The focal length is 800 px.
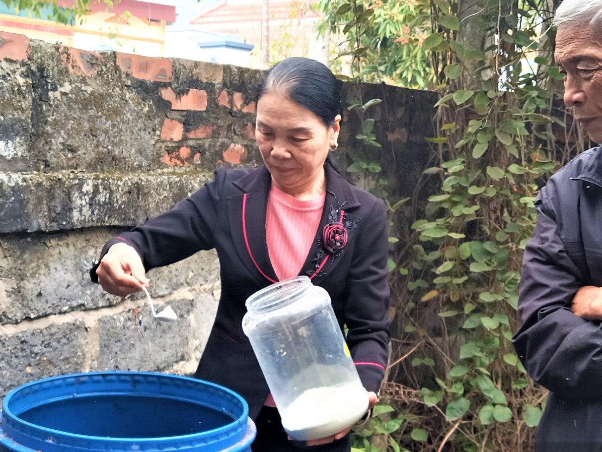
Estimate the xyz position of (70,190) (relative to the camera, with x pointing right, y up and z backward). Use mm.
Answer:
(-615, 94, -2214)

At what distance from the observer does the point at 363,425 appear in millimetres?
3124

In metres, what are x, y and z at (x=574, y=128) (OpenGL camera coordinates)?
(1.21, 0.43, -3.45)

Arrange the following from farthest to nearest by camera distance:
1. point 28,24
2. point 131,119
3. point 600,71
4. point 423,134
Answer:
1. point 28,24
2. point 423,134
3. point 131,119
4. point 600,71

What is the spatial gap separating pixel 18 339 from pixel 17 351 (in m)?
0.03

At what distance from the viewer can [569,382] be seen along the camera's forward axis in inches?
55.8

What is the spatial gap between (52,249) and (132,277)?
0.61 metres

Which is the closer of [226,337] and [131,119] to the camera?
[226,337]

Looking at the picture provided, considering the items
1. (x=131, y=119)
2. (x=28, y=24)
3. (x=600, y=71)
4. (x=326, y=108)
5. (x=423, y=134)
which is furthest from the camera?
(x=28, y=24)

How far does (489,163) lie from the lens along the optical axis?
3183 mm

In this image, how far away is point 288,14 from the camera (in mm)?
12931

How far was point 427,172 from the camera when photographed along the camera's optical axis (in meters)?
3.45

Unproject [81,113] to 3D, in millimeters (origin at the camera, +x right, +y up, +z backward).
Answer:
(-608, 314, -2301)

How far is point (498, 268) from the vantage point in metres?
3.07

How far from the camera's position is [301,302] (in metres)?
1.68

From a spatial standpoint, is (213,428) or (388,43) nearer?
(213,428)

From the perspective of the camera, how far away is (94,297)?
2.34m

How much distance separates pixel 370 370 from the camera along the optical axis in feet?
5.78

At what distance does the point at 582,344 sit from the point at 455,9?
226cm

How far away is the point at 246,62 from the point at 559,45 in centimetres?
1327

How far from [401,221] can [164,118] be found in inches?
56.5

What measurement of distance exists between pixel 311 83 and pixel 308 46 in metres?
11.2
